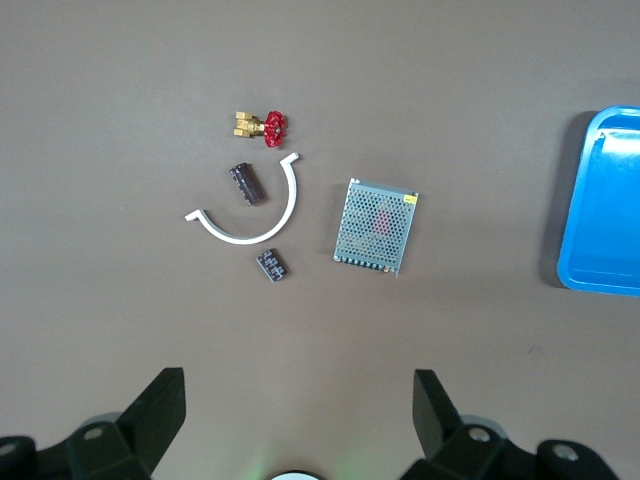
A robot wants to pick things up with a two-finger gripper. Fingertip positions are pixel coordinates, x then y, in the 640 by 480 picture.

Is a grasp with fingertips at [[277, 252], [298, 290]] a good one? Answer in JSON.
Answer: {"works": false, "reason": "finger_hits_object"}

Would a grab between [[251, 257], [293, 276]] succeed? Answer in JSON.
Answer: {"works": true}

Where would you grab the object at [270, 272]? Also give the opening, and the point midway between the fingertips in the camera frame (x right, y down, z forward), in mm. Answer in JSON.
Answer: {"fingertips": [[262, 271], [285, 255]], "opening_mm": 48, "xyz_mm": [-79, 31, 619]}

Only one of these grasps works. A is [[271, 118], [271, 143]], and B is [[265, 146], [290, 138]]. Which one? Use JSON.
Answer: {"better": "B", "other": "too_narrow"}

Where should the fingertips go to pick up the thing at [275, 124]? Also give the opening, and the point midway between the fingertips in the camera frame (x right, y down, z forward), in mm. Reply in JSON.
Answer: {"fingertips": [[262, 129], [291, 133]], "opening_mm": 44, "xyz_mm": [-69, -167, 573]}

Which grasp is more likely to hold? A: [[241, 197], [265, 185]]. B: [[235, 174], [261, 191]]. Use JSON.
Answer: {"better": "A", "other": "too_narrow"}

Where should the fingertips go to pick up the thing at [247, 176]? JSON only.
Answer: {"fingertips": [[237, 191], [261, 176]]}

